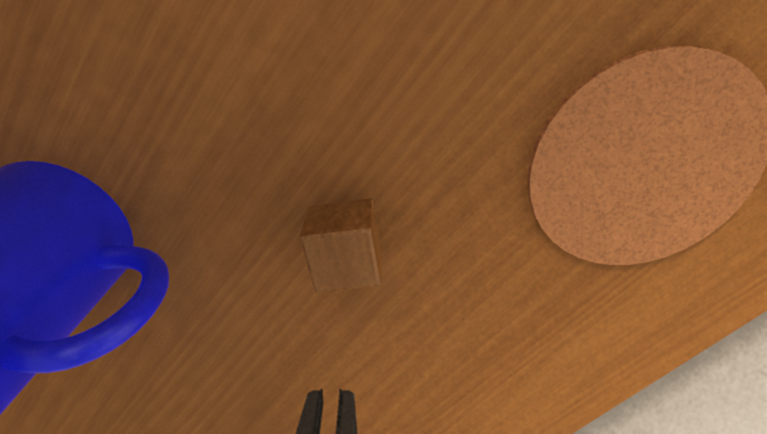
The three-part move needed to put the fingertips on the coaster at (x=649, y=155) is 131 millimetres to the right, 53 millimetres up and 78 millimetres forward.
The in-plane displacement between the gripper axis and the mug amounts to 104 millimetres to the left and 21 millimetres up.
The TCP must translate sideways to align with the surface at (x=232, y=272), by 58 millimetres to the left.
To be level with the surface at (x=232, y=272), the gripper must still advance 85 millimetres.
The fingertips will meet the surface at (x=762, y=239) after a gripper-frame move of 199 millimetres to the right, 9 millimetres up and 80 millimetres forward.
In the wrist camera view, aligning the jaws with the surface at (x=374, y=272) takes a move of 14 millimetres to the right and 9 millimetres up.
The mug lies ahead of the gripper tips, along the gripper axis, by 41 millimetres.
